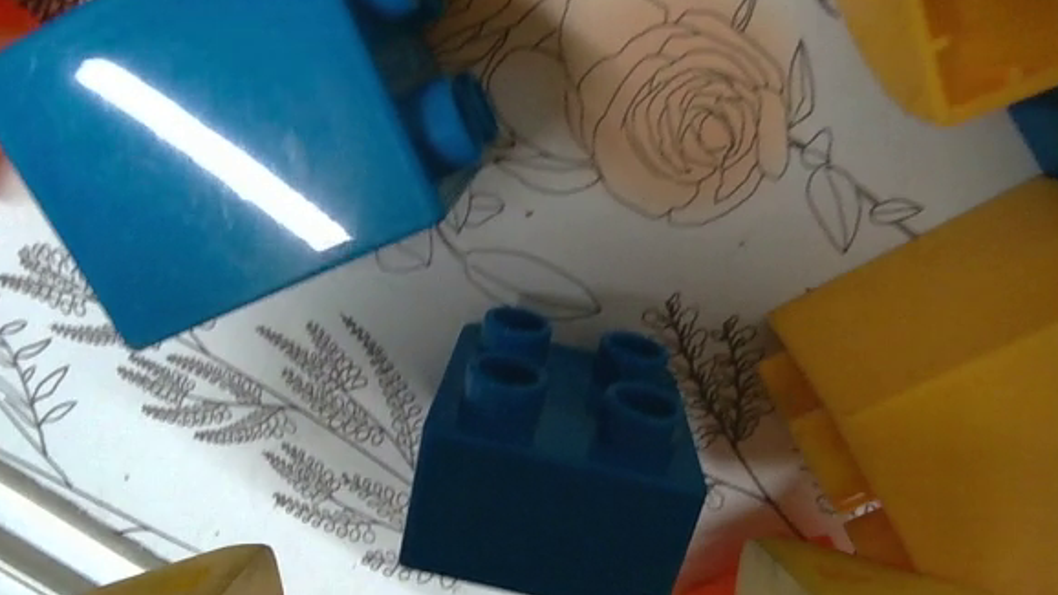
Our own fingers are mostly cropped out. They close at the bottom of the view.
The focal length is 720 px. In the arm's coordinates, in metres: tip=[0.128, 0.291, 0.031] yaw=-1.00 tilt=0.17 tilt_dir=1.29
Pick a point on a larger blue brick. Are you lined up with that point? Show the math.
Larger blue brick: pixel (213, 129)
Where the gripper would land: (510, 573)
Error right in the image ~ -0.026 m
Error up in the image ~ 0.058 m
Image right, in the arm's axes = (cos(yaw), sin(yaw)) = (cos(-1.00), sin(-1.00)) = (0.540, -0.841)
Image up, in the arm's axes = (-sin(yaw), cos(yaw)) = (0.841, 0.540)
Move = error right * image right + error up * image up = -0.026 * (0.540, -0.841) + 0.058 * (0.841, 0.540) = (0.035, 0.053) m
New position = tip + move = (0.128, 0.291) + (0.035, 0.053) = (0.163, 0.344) m
Length of the move = sqrt(0.035**2 + 0.053**2) = 0.064 m
Lined up (within 0.02 m)? 0.064 >= 0.02, so no
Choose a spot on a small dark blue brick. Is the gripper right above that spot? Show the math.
Small dark blue brick: pixel (551, 476)
Where the gripper would land: (510, 573)
Error right in the image ~ 0.005 m
Error up in the image ~ 0.021 m
Image right, in the arm's axes = (cos(yaw), sin(yaw)) = (cos(-1.00), sin(-1.00)) = (0.540, -0.841)
Image up, in the arm's axes = (-sin(yaw), cos(yaw)) = (0.841, 0.540)
Move = error right * image right + error up * image up = 0.005 * (0.540, -0.841) + 0.021 * (0.841, 0.540) = (0.020, 0.007) m
New position = tip + move = (0.128, 0.291) + (0.020, 0.007) = (0.148, 0.298) m
Length of the move = sqrt(0.020**2 + 0.007**2) = 0.021 m
Lined up (within 0.02 m)? 0.021 >= 0.02, so no
